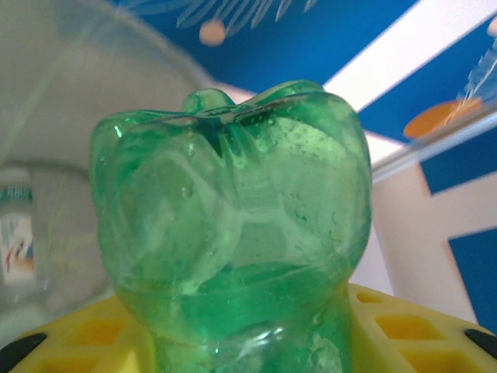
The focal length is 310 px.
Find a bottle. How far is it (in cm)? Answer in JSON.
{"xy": [25, 281], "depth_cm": 34.9}
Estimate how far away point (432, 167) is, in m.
0.773
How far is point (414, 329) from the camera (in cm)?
7.1
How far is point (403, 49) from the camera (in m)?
0.486
